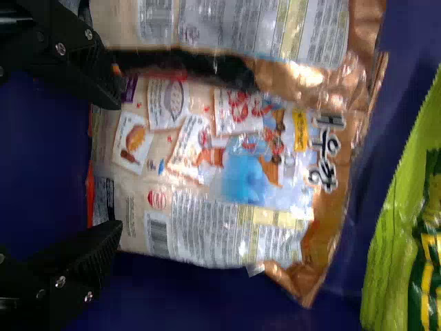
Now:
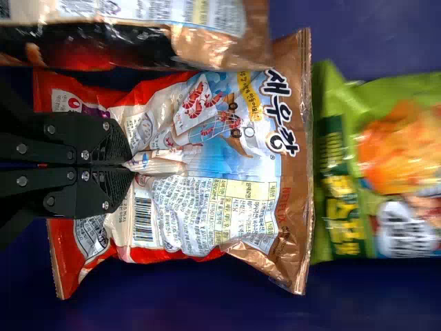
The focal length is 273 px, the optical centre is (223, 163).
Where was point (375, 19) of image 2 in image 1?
out of view
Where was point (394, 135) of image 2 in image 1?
out of view
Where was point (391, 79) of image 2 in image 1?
out of view
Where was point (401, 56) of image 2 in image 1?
out of view
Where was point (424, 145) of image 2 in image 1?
out of view
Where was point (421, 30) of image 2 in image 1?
out of view
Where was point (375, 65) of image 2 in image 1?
out of view
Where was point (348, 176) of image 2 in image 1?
out of view
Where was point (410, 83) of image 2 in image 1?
out of view
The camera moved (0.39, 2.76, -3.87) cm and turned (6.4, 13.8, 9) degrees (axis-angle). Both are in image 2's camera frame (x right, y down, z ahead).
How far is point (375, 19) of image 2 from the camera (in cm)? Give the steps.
In image 1: out of view, so can't triangulate
Estimated depth ~ 22.8 cm
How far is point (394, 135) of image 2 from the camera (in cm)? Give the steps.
In image 1: out of view, so can't triangulate
Estimated depth ~ 19.1 cm
